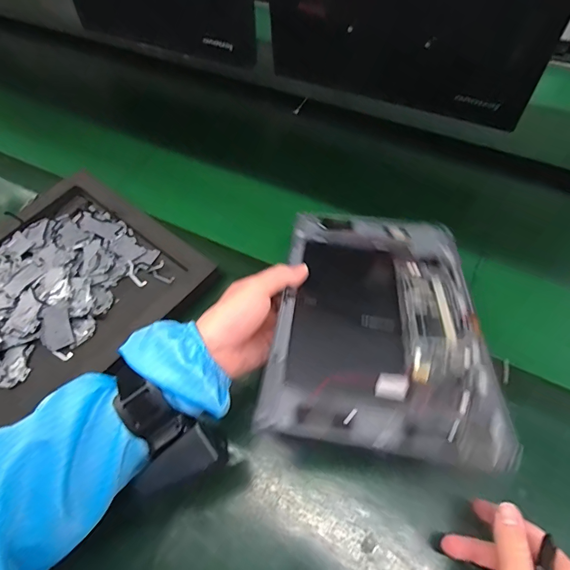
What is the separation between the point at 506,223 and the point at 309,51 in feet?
1.47

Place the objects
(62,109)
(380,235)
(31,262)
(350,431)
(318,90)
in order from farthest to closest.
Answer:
(62,109), (318,90), (31,262), (380,235), (350,431)

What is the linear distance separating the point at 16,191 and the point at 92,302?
0.31 metres

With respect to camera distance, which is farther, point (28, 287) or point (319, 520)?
point (28, 287)

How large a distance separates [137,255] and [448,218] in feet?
1.85

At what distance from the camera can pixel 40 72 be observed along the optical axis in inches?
42.53

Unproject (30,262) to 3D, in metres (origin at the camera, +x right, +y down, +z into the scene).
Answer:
(-0.302, -0.027, 0.471)

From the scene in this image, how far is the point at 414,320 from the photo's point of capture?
33.4 centimetres

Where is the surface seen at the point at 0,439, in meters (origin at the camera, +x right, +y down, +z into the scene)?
(-0.192, 0.104, 0.268)

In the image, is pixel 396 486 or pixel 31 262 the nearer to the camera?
pixel 396 486

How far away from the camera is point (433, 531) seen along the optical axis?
33.8 cm

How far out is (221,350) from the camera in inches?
12.27

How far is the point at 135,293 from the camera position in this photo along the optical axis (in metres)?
0.47

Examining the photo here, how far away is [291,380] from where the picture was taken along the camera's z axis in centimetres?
28.6

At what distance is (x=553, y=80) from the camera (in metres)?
0.79

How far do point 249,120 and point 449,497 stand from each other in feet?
2.21

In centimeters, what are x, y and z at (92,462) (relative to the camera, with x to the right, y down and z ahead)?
(-13.8, 12.7, 28.6)

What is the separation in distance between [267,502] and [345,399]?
0.480 feet

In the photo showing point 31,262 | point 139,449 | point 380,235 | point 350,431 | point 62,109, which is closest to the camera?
point 350,431

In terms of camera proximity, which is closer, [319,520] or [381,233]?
[319,520]

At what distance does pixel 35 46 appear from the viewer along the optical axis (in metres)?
1.01

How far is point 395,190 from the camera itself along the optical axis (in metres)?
0.79

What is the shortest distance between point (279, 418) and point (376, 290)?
0.514ft
